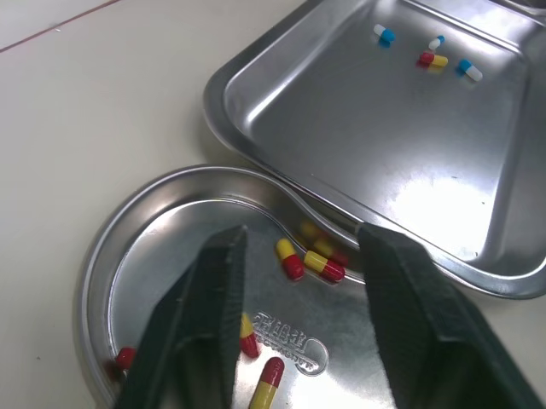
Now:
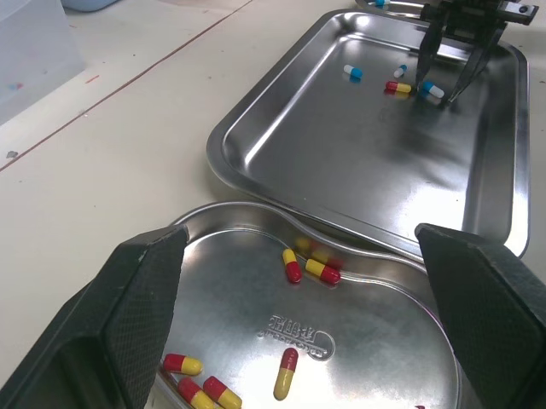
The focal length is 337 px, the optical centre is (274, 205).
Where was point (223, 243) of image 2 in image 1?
[209, 214]
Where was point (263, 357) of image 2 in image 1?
[242, 365]
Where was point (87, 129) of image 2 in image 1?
[58, 49]
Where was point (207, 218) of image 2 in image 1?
[195, 182]
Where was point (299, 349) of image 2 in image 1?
[285, 359]
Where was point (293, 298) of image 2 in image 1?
[286, 295]
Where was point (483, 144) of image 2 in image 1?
[519, 142]
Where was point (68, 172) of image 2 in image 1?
[27, 99]
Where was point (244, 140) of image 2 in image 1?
[249, 94]
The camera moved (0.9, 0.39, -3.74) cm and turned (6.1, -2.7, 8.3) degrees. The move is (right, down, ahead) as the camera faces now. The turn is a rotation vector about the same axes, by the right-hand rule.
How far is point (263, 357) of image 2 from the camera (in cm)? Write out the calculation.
Match in image 1: (242, 365)
Lens distortion: small
With the camera's turn undone = (242, 365) rotated by (-6.1, 2.7, -8.3) degrees = (284, 413)
Parallax in y = 413 - 357 = 56 px
Pixels from centre = 413 - 205 = 208 px
Depth = (focal length * move down - pixels from centre * move ahead) / parallax = (337 * 0.39 - 208 * (-3.74)) / 56 = (131.43 - (-777.92)) / 56 = 909.35 / 56 = 16.2 cm
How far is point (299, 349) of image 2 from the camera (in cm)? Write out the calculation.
Match in image 1: (285, 359)
Lens distortion: small
With the camera's turn undone = (285, 359) rotated by (-6.1, 2.7, -8.3) degrees = (328, 401)
Parallax in y = 401 - 349 = 52 px
Pixels from centre = 401 - 205 = 196 px
Depth = (focal length * move down - pixels from centre * move ahead) / parallax = (337 * 0.39 - 196 * (-3.74)) / 52 = (131.43 - (-733.04)) / 52 = 864.47 / 52 = 16.6 cm
